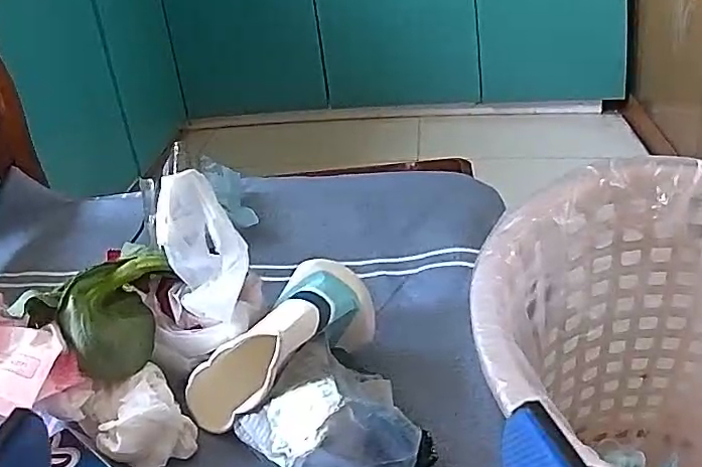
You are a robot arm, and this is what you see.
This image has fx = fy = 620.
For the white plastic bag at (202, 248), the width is 3.5 cm.
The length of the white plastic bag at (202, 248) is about 7.2 cm.
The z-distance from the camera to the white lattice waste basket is 35.5 cm.
